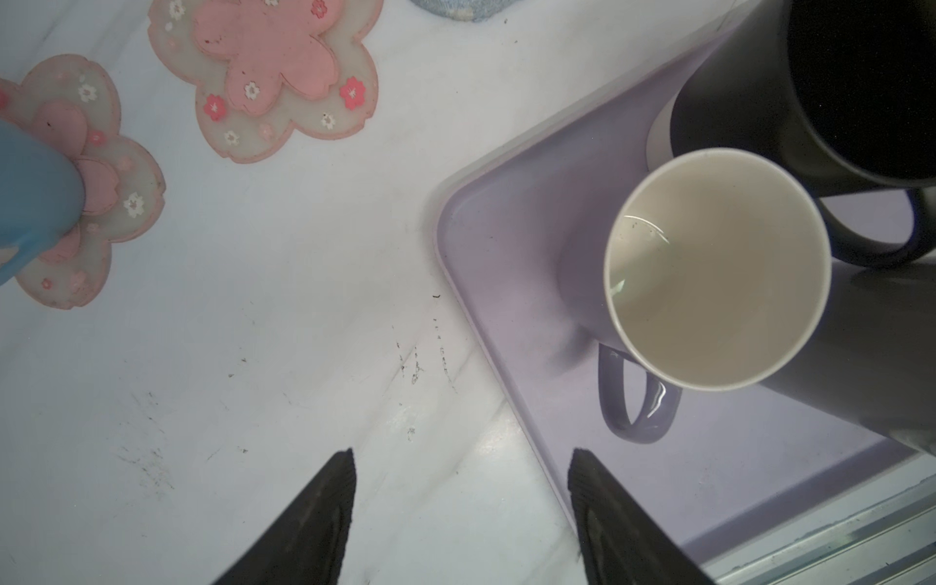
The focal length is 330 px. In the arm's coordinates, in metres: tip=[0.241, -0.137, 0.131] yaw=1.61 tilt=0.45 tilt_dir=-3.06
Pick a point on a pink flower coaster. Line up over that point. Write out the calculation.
Pink flower coaster: at (274, 59)
Where the gripper would land: (467, 363)
Error right in the picture ~ -0.125 m
Error up in the picture ~ 0.186 m
Picture right, in the arm's axes = (cos(yaw), sin(yaw)) = (cos(1.61), sin(1.61)) = (-0.039, 0.999)
Picture up, in the arm's axes = (-sin(yaw), cos(yaw)) = (-0.999, -0.039)
Move = error right * picture right + error up * picture up = -0.125 * (-0.039, 0.999) + 0.186 * (-0.999, -0.039) = (-0.181, -0.132) m
Goal = tip + move = (0.241, -0.137) + (-0.181, -0.132) = (0.060, -0.269) m
Length of the move = sqrt((-0.181)**2 + (-0.132)**2) = 0.224 m
Already lined up (within 0.02 m)? 0.224 >= 0.02, so no
